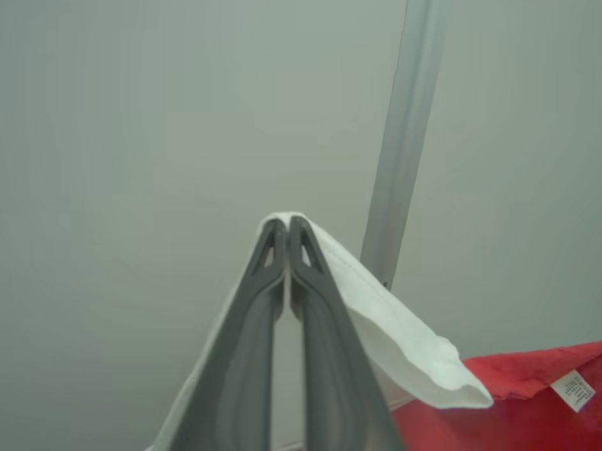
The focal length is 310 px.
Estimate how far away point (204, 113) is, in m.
0.343
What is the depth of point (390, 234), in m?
0.484
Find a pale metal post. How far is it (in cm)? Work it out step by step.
Position in the image: (404, 136)
Opposite edges: (384, 133), (424, 140)
Size in pixels = sqrt((424 - 384)**2 + (140 - 133)**2) = 41 px
Actual size ~ 6.0 cm
Depth = focal length * actual size / size in pixels = 310 * 6.0 / 41 = 45.4 cm
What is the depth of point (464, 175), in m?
0.481
